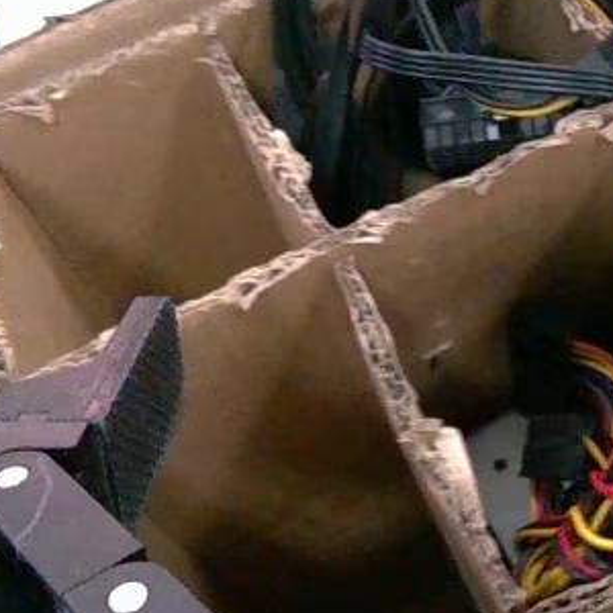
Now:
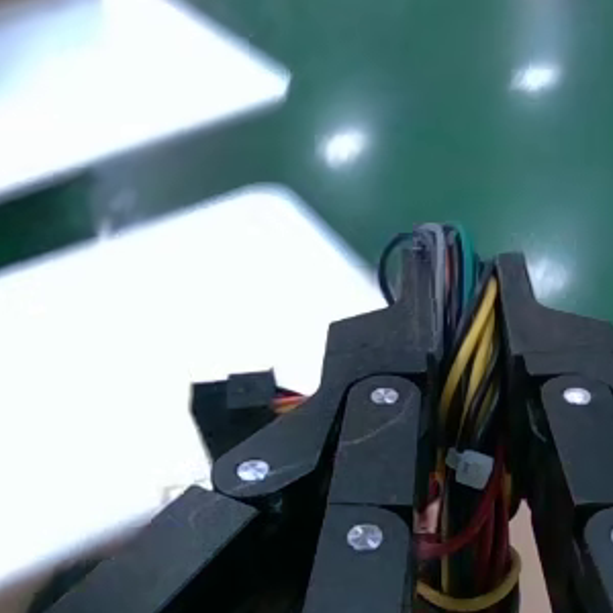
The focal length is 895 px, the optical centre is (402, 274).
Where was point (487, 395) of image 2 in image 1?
moved
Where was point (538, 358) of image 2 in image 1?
on the gripper
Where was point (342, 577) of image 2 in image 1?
on the gripper
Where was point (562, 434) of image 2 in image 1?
on the gripper
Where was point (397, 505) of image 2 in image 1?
on the gripper
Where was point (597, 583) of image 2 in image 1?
on the gripper
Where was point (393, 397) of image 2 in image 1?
on the gripper
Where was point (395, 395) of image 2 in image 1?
on the gripper
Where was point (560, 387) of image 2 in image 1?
on the gripper
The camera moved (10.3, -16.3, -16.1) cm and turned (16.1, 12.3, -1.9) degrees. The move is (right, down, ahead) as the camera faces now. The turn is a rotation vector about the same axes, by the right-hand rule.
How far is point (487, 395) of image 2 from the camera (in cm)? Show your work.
Match in image 1: it moved, so can't triangulate
Depth by eye ≈ 13.7 cm
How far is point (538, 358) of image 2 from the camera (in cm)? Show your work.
Match in image 1: it moves with the camera, so can't triangulate
Depth by eye ≈ 12.3 cm
